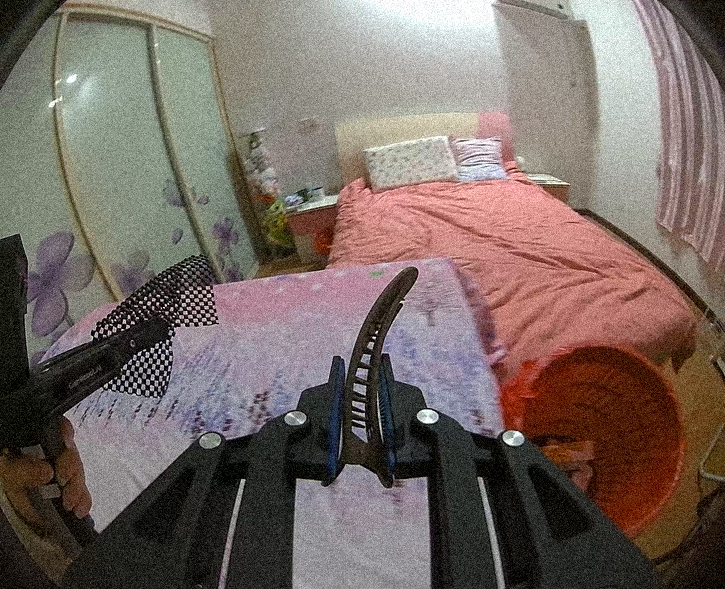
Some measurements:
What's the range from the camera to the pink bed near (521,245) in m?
Somewhere near 1.04 m.

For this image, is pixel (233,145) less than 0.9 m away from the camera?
No.

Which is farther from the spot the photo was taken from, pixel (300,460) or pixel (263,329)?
pixel (263,329)

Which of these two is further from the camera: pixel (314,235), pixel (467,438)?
Pixel (314,235) is deeper.

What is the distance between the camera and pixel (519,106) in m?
Around 1.77 m.

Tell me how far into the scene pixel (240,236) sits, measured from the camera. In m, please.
It's about 2.09 m away.

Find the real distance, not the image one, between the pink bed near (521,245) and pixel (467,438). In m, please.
That's roughly 1.20 m.

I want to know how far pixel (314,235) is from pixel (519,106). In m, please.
Just about 2.16 m.

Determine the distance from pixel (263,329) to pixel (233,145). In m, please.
Somewhere around 2.22 m.

